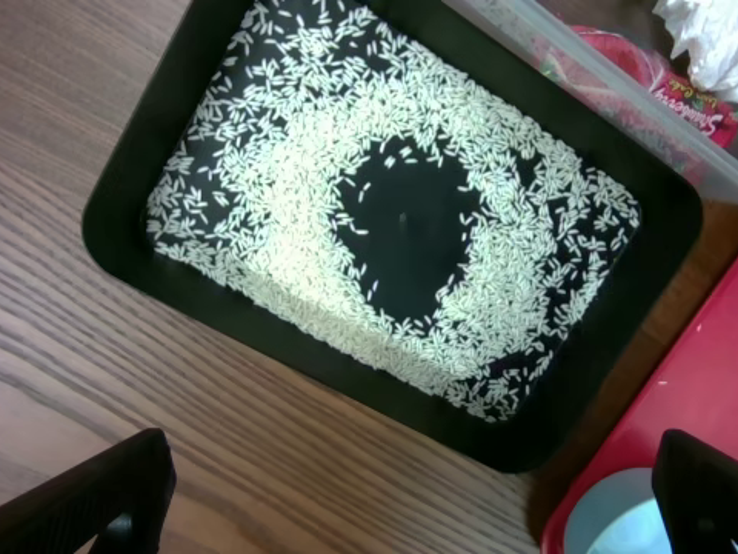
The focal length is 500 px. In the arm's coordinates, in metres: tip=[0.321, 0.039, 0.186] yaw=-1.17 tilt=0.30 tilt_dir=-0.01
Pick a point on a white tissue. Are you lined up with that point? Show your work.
White tissue: pixel (715, 28)
Spot straight below the gripper: (374, 275)
Error right in the image ≈ 0.171 m
Error up in the image ≈ 0.131 m
Image right, in the arm's axes = (cos(yaw), sin(yaw)) = (cos(-1.17), sin(-1.17)) = (0.390, -0.921)
Image up, in the arm's axes = (-sin(yaw), cos(yaw)) = (0.921, 0.390)
Move = error right × image right + error up × image up = 0.171 × (0.390, -0.921) + 0.131 × (0.921, 0.390) = (0.187, -0.106) m
Goal = tip + move = (0.321, 0.039) + (0.187, -0.106) = (0.508, -0.067) m
Length of the move = √(0.187² + (-0.106)²) = 0.215 m
Lined up (within 0.02 m)? 0.215 ≥ 0.02, so no
